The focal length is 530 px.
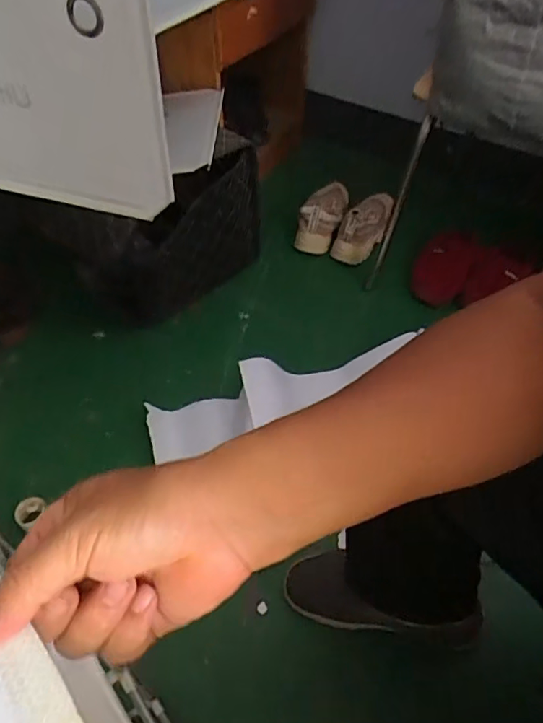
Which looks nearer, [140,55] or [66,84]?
[140,55]

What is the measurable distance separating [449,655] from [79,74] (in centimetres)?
76.5

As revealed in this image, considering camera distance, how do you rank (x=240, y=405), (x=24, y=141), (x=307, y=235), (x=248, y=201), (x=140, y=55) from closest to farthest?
(x=140, y=55)
(x=24, y=141)
(x=240, y=405)
(x=248, y=201)
(x=307, y=235)

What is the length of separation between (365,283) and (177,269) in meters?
0.45

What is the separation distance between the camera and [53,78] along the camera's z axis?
1.475ft

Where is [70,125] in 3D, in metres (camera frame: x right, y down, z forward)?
(-0.183, -0.214, 0.479)

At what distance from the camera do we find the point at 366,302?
127.5 centimetres

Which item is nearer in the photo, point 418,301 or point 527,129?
point 527,129

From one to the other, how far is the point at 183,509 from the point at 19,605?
0.08 metres

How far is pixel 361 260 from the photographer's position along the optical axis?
1274mm

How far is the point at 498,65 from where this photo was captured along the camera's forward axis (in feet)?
2.51

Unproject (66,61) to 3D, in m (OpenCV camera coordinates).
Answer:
(-0.170, -0.249, 0.436)

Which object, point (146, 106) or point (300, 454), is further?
point (146, 106)

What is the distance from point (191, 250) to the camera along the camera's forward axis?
108.1cm

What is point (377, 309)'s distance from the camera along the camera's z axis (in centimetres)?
130.2

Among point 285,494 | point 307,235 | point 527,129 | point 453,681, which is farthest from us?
point 307,235

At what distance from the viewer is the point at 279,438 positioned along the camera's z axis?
0.916 ft

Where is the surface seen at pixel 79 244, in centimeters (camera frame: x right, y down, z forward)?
(-35.8, -21.8, 98.0)

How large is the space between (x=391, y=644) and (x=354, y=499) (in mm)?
511

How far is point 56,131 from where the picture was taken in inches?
19.22

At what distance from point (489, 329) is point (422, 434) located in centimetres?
8.2

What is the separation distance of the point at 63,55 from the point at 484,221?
96.8 centimetres

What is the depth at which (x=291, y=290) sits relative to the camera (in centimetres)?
127.5
